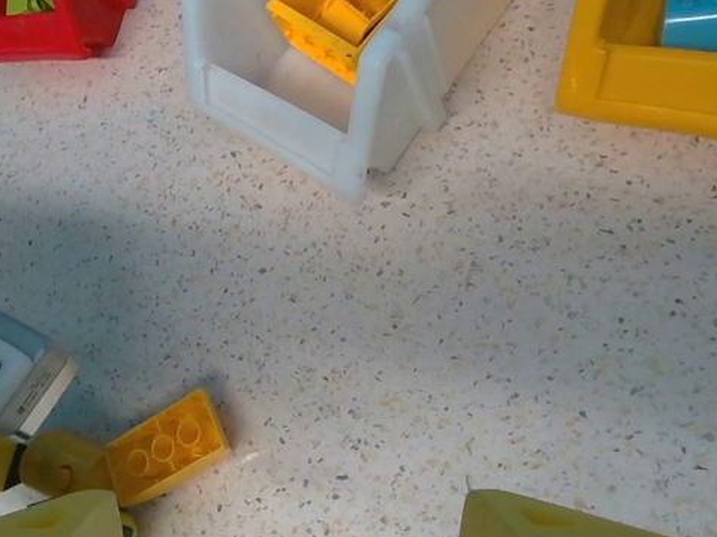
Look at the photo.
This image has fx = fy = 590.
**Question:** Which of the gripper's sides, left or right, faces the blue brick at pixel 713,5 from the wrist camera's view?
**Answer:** right

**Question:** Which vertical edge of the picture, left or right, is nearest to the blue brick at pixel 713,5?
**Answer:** right

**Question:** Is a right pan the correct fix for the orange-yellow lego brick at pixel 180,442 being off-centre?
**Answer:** no

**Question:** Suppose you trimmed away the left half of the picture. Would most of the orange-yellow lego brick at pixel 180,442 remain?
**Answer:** no

